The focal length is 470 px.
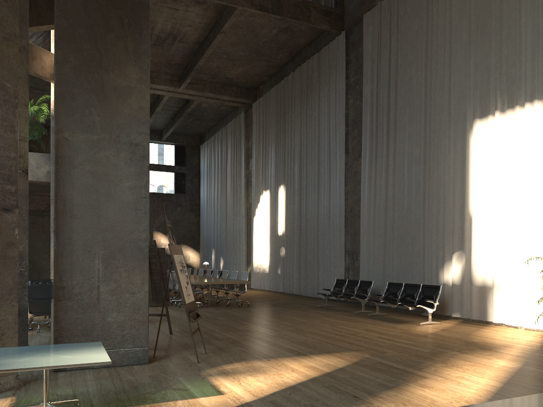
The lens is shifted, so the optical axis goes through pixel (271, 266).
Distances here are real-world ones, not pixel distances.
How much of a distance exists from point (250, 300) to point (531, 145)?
9608 mm

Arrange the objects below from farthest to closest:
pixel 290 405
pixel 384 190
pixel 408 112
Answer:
pixel 384 190, pixel 408 112, pixel 290 405

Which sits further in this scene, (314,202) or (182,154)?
(182,154)

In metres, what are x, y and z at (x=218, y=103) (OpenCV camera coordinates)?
(-2.51, -7.74, 22.13)

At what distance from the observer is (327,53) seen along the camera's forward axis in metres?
15.7

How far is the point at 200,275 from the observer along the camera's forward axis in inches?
704

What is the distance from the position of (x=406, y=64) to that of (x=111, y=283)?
1010 cm

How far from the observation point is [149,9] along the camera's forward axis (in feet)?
19.2

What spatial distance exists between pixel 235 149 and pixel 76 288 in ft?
63.1

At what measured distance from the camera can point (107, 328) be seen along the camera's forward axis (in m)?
5.70

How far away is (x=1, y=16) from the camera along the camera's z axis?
459 centimetres

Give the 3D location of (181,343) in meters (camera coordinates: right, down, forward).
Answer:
(-1.44, 1.23, 7.41)

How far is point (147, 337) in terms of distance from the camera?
5.90m

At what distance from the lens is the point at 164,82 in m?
20.0

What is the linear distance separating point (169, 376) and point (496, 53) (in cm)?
919

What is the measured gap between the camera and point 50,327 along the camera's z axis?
29.7 ft

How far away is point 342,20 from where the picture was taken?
1512 centimetres

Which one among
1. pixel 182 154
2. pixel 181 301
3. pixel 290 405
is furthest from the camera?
pixel 182 154

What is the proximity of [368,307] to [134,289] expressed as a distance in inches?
355

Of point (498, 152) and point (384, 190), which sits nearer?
point (498, 152)

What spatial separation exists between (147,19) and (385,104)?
28.1ft

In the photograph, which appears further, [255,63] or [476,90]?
[255,63]

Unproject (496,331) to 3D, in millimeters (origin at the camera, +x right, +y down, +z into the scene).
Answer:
(4346, 1256, 8997)
